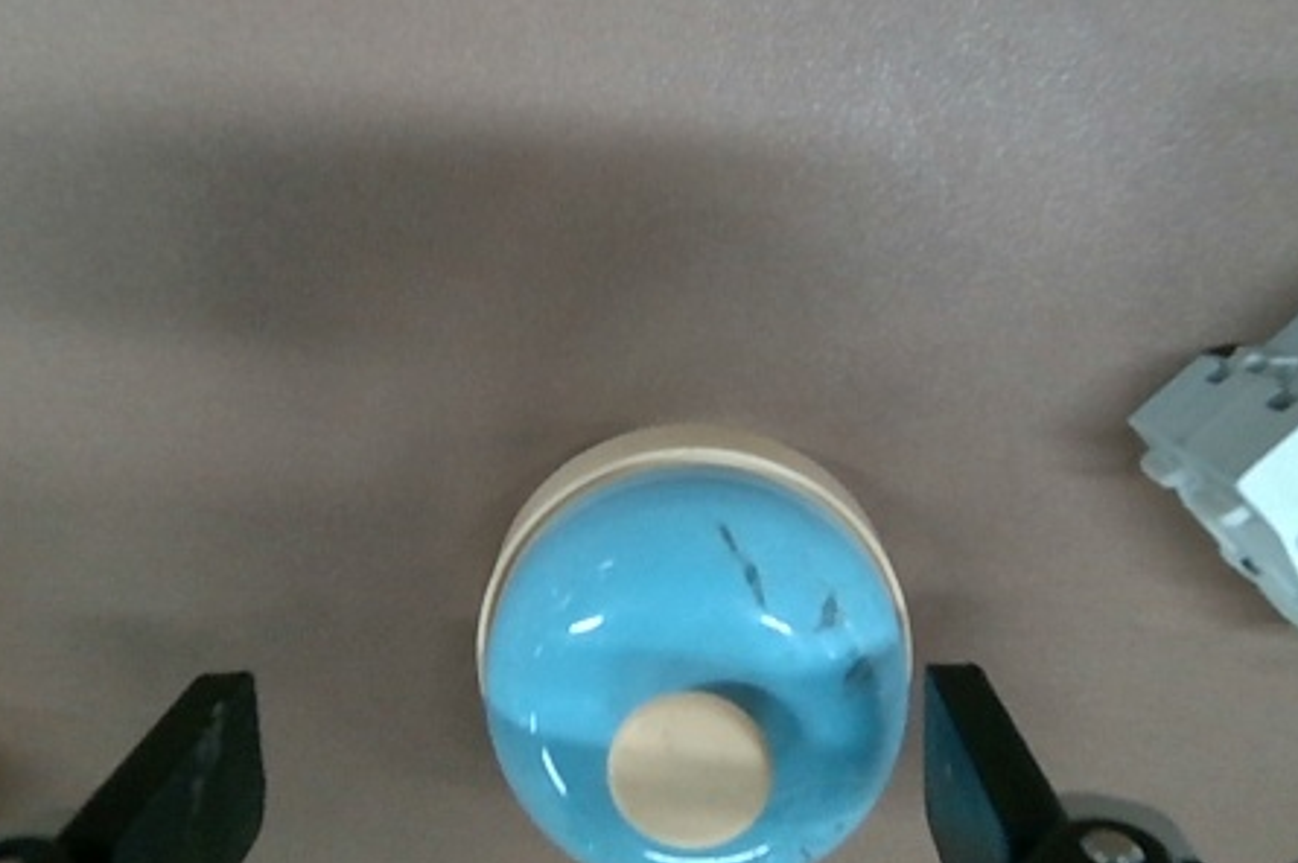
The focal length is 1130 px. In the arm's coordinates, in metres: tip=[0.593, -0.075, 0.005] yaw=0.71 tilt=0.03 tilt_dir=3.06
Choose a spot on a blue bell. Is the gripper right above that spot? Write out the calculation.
Blue bell: at (695, 707)
Going straight down, the gripper lands at: (591, 689)
Error right in the picture ≈ 0.015 m
Error up in the picture ≈ 0.011 m
Picture right, in the arm's axes = (cos(yaw), sin(yaw)) = (cos(0.71), sin(0.71)) = (0.758, 0.652)
Picture up, in the arm's axes = (-sin(yaw), cos(yaw)) = (-0.652, 0.758)
Move = error right × picture right + error up × picture up = 0.015 × (0.758, 0.652) + 0.011 × (-0.652, 0.758) = (0.004, 0.018) m
Target = tip + move = (0.593, -0.075) + (0.004, 0.018) = (0.597, -0.057) m
Length of the move = √(0.004² + 0.018²) = 0.018 m
Lined up (within 0.02 m)? 0.018 < 0.02, so yes
